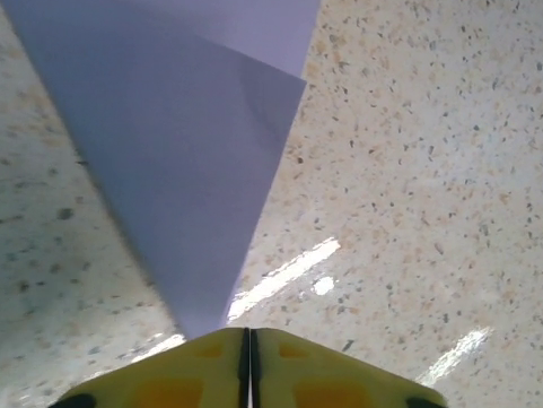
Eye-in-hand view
For this image, determine the depth of pixel (422, 1). Use centimeters.
16.9
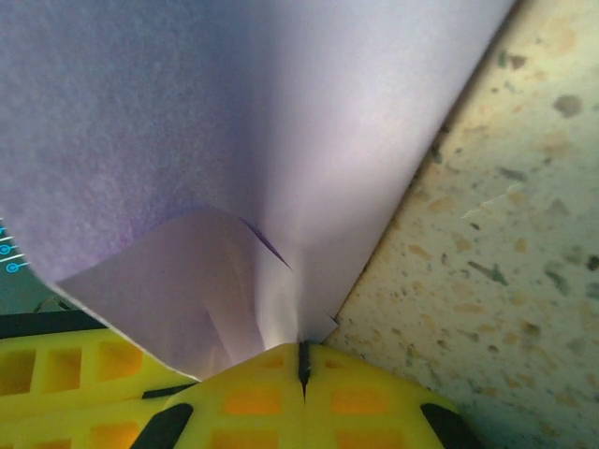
For this image, determine the depth of pixel (217, 155). Use centimeters.
6.8
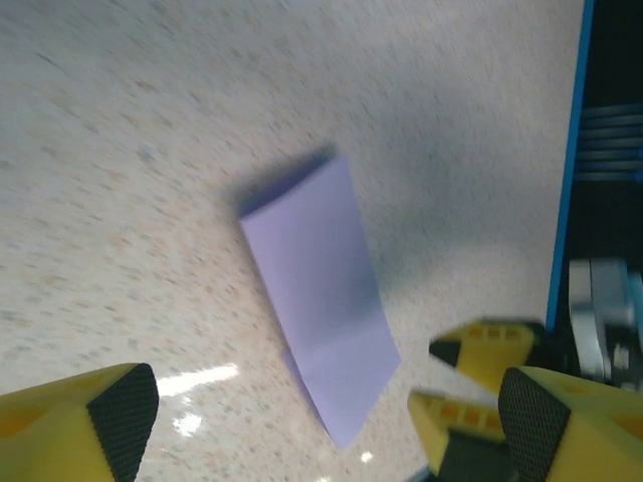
For this image, determine the depth of pixel (238, 263). Use centimeters.
23.4
